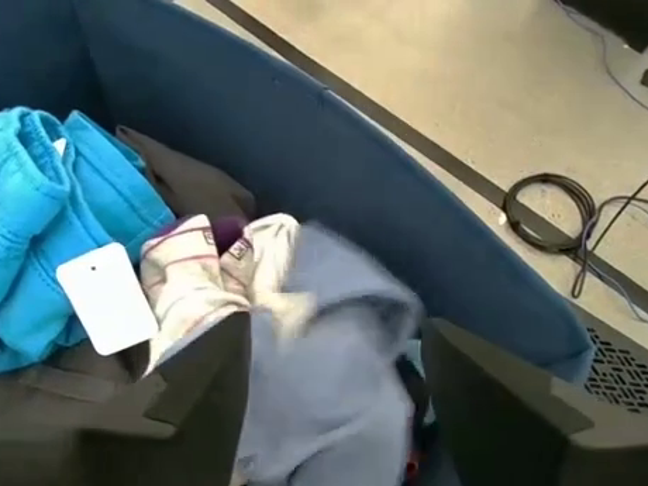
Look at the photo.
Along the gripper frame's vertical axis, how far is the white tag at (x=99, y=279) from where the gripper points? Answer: Down: 3.1 cm
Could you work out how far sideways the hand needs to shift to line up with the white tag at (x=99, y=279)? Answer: Left: 10.5 cm
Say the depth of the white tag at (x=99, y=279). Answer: 21.8 cm
